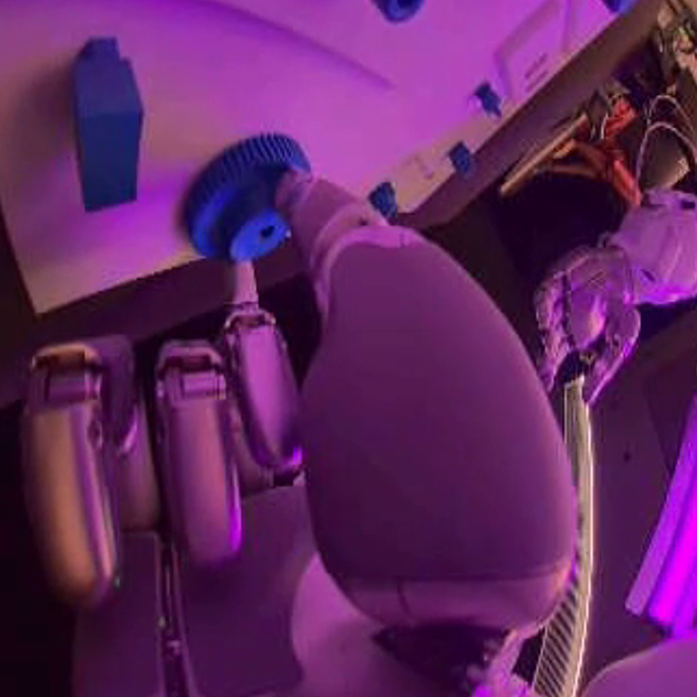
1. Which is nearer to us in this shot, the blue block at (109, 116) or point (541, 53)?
the blue block at (109, 116)
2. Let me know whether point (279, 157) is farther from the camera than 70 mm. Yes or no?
yes
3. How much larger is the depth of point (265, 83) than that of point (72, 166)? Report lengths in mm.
25 mm
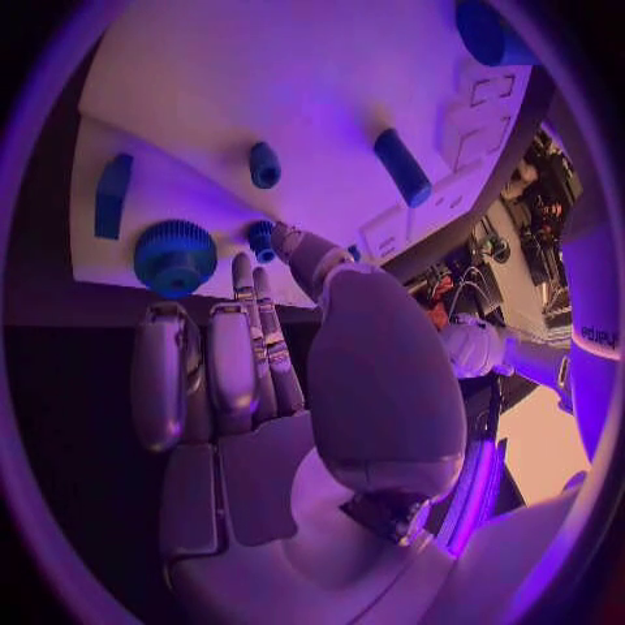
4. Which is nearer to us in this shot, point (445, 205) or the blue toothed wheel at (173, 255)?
the blue toothed wheel at (173, 255)
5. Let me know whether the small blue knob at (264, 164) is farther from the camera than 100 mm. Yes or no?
no
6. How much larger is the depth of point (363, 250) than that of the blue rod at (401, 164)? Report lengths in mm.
165 mm
